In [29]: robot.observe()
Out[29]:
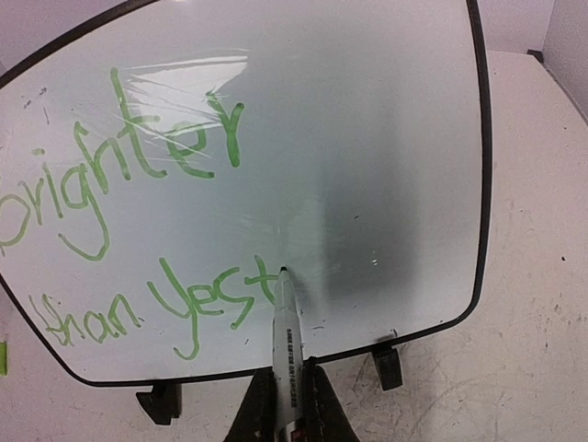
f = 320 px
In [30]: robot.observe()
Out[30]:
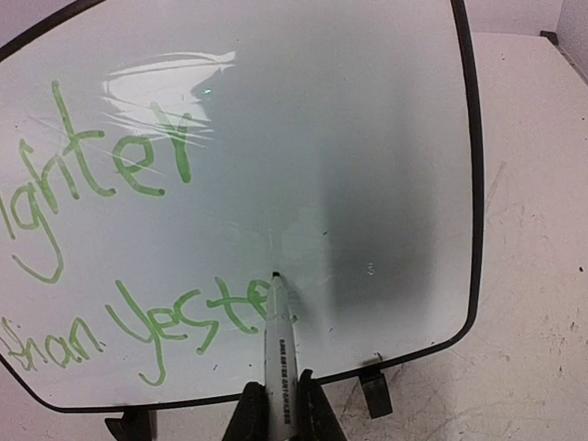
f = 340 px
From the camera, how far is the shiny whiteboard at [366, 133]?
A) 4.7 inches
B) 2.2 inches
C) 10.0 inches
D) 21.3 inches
A) 4.7 inches
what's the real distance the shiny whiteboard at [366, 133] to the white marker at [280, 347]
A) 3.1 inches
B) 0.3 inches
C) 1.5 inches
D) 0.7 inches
A) 3.1 inches
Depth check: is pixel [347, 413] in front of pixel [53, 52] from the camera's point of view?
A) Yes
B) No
B) No
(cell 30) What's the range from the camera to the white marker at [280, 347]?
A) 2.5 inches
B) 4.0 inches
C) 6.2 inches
B) 4.0 inches
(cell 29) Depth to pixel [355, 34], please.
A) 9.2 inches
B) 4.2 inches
B) 4.2 inches
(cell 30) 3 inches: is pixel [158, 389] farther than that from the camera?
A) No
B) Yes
B) Yes
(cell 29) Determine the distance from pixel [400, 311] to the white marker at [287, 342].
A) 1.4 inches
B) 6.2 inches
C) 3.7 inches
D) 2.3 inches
C) 3.7 inches
